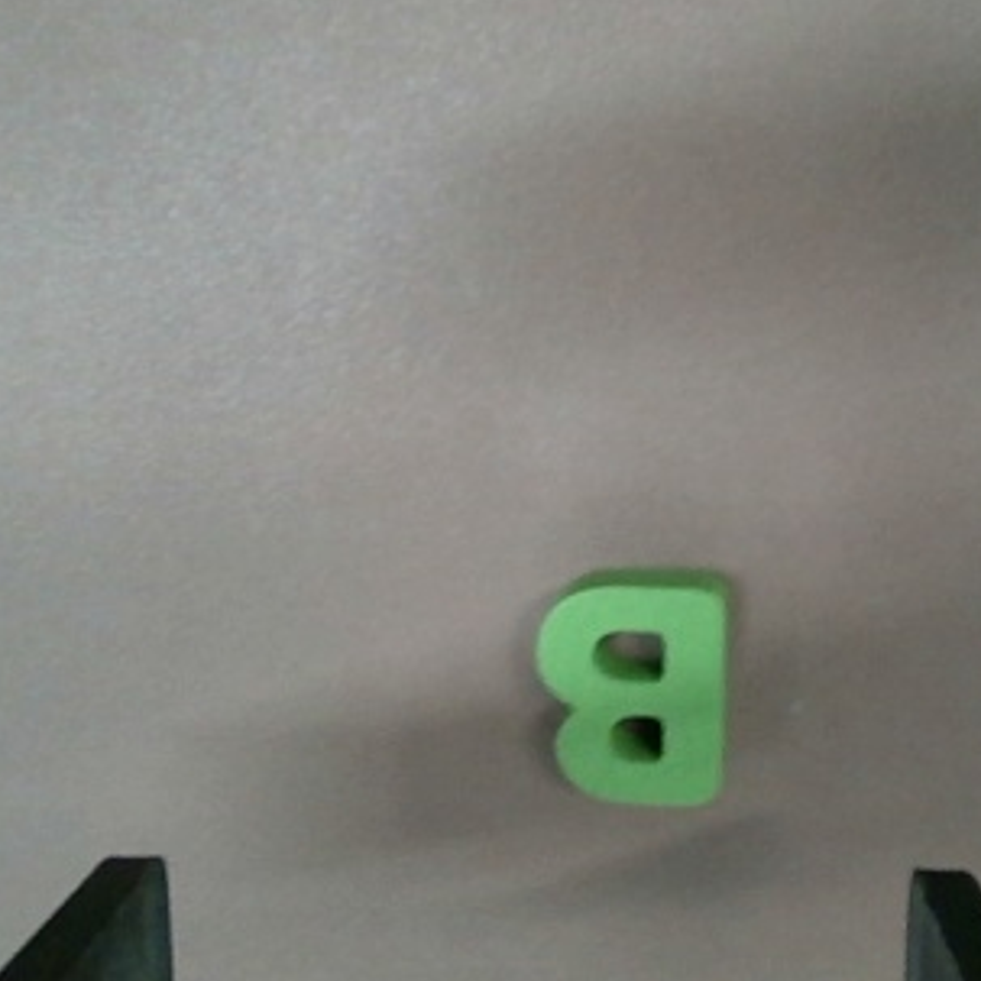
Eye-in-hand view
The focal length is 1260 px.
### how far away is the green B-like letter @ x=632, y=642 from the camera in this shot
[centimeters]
17.4cm

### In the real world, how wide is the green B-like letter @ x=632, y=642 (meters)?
0.024m

